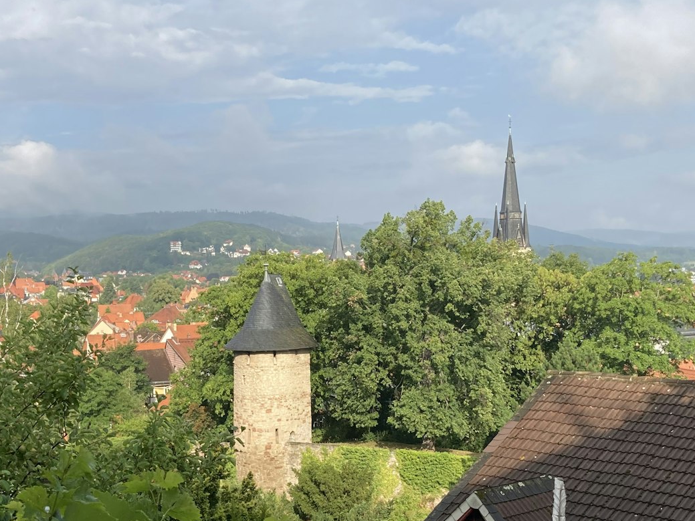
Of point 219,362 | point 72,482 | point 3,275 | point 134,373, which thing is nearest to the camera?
point 72,482

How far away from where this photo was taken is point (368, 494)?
30.5 m

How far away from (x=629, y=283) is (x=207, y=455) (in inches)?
1075

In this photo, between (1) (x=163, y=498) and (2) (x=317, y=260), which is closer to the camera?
(1) (x=163, y=498)

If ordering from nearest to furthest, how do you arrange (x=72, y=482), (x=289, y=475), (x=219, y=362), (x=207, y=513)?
(x=72, y=482), (x=207, y=513), (x=289, y=475), (x=219, y=362)

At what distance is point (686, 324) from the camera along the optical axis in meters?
34.7

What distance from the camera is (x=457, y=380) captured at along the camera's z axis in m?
32.0

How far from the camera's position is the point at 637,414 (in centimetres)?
1367

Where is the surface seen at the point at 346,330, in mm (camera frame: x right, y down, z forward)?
(-47, 2643, 34185)

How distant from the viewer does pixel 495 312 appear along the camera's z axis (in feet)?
106

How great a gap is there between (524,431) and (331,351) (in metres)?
20.5

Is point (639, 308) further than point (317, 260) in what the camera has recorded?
No

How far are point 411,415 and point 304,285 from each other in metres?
8.88

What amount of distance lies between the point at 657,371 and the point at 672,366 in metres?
1.12

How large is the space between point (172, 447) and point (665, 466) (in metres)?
7.40

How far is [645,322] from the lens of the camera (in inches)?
1314

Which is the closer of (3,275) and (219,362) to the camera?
(3,275)

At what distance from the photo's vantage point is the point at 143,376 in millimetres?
68830

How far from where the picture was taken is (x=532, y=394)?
1476cm

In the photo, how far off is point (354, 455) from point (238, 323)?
9.14 m

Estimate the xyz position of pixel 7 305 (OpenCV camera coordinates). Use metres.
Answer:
(-6.85, 0.92, 18.61)

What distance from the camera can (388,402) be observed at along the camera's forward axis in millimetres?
33930

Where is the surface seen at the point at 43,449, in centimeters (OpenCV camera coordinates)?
(-252, 157, 757)
